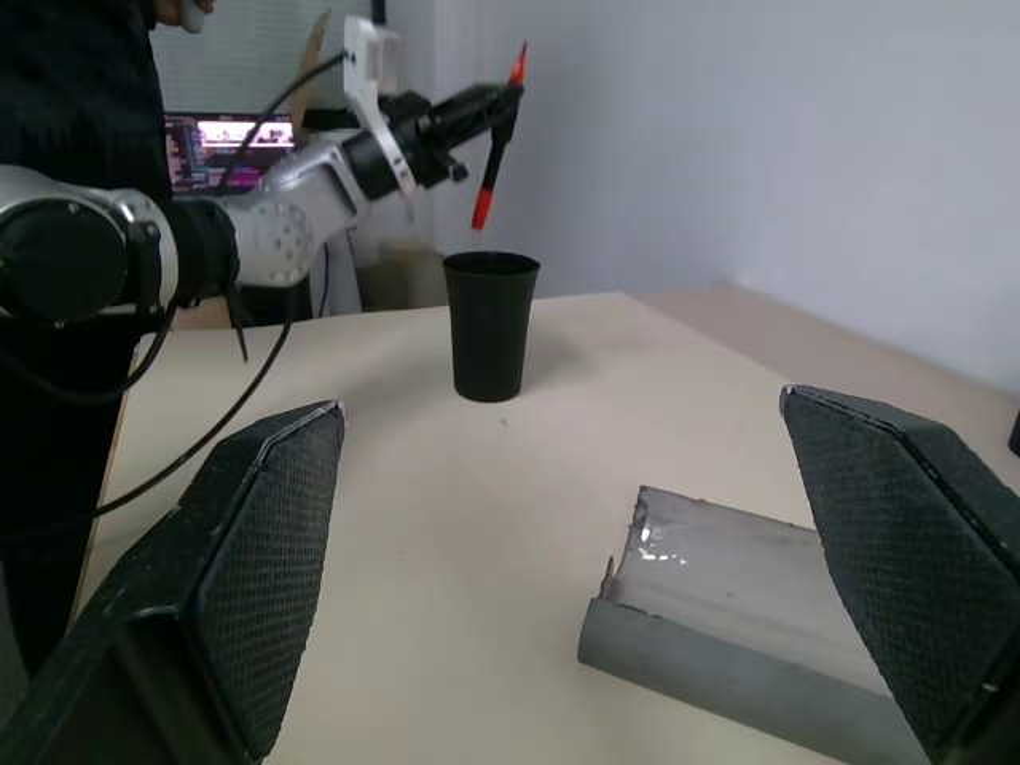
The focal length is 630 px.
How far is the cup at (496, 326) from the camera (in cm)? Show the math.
Real size ~ 6.5 cm
Edge pixels: (451, 326), (528, 326)
Size in pixels = 528 - 451 = 77 px
Depth = focal length * real size / size in pixels = 630 * 6.5 / 77 = 53.2 cm
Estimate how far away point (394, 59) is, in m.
0.439
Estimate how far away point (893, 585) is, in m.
0.073
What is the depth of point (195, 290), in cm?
36.4
